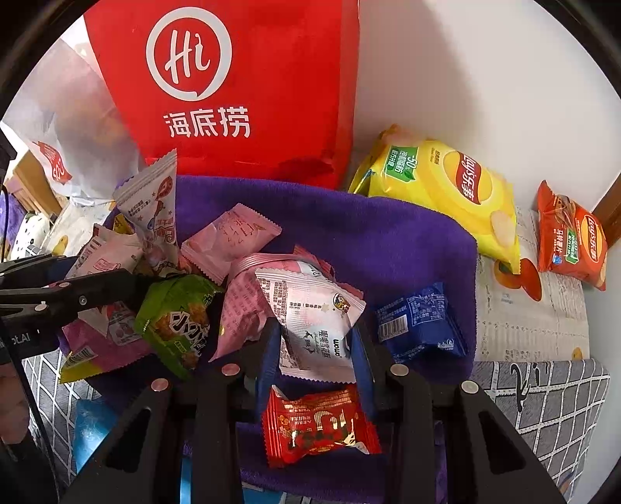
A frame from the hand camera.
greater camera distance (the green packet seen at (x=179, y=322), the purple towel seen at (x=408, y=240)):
The purple towel
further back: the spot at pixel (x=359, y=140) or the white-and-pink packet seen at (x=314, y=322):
The spot at pixel (x=359, y=140)
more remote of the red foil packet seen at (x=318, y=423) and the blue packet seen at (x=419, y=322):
The blue packet
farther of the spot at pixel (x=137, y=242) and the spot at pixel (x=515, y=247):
The spot at pixel (x=515, y=247)
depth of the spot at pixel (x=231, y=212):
18.7 cm
